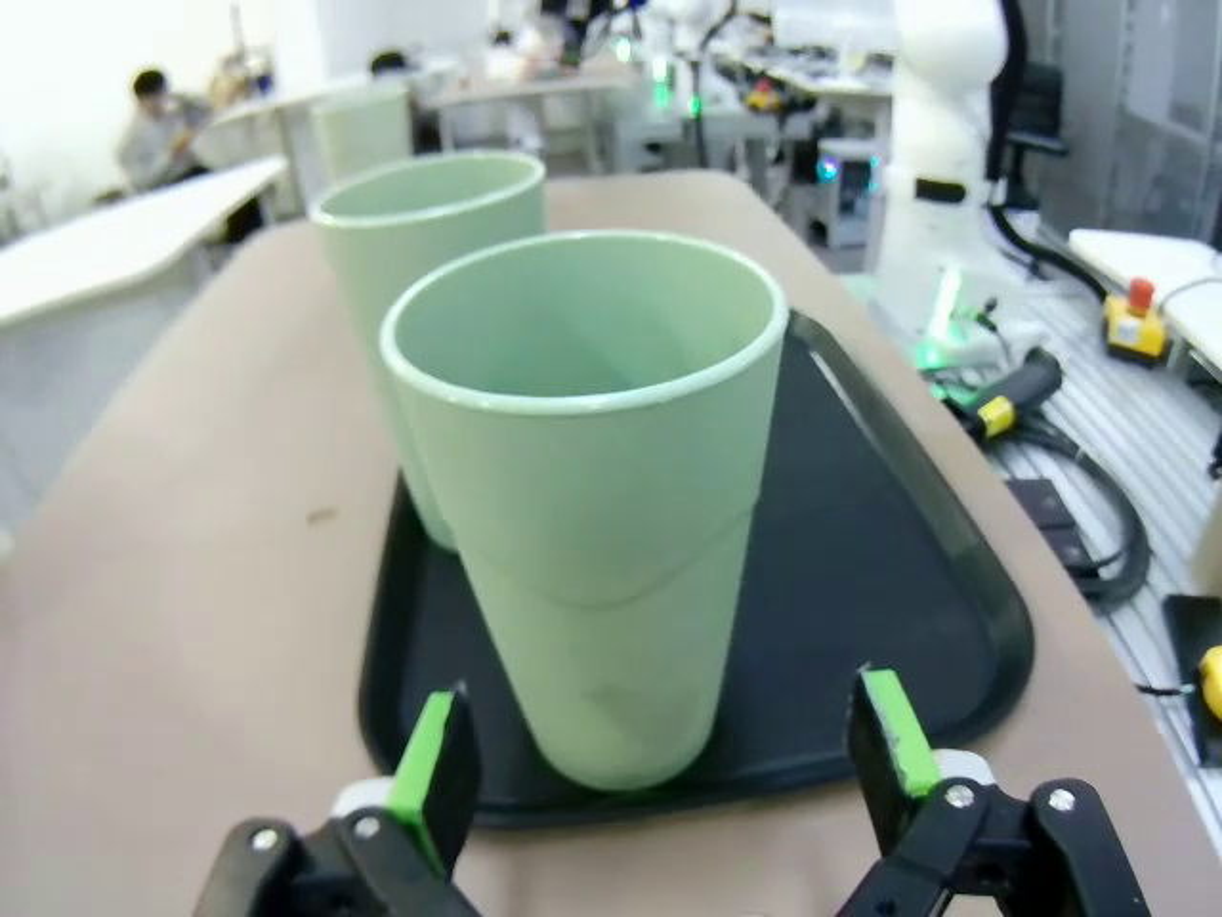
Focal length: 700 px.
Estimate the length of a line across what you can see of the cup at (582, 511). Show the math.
Actual size ≈ 7.0 cm
Edges: (463, 557), (767, 441)
Size in pixels = √((767 - 463)² + (557 - 441)²) = 325 px
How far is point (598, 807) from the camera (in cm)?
20.5
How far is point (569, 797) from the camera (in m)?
0.214
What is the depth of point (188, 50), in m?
2.946
